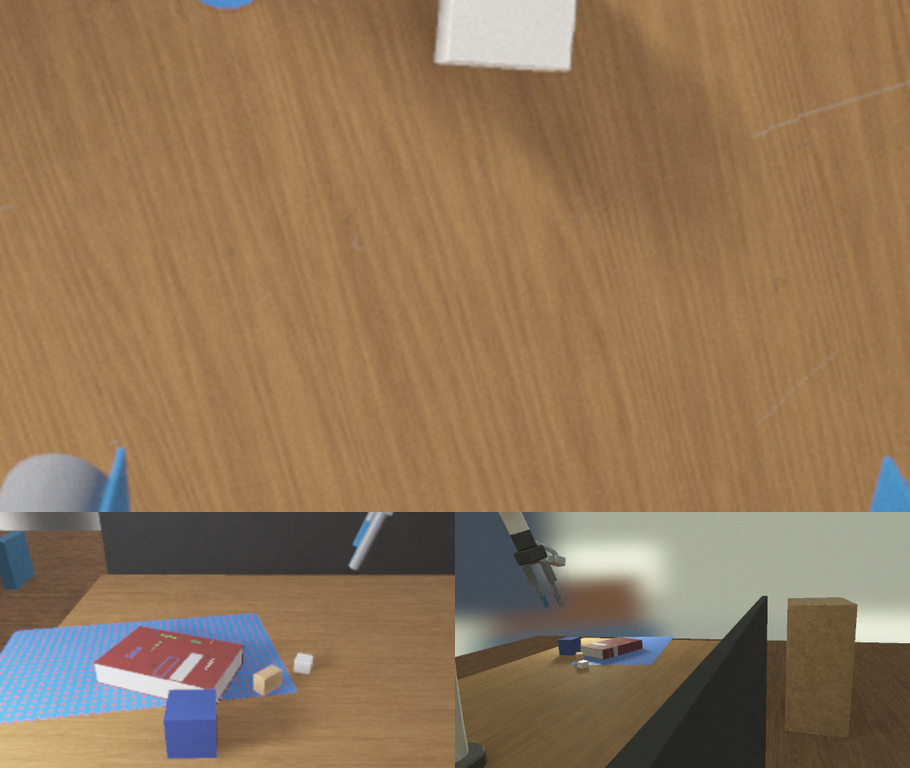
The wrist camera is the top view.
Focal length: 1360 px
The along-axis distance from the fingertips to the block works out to 18 cm.
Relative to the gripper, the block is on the right.
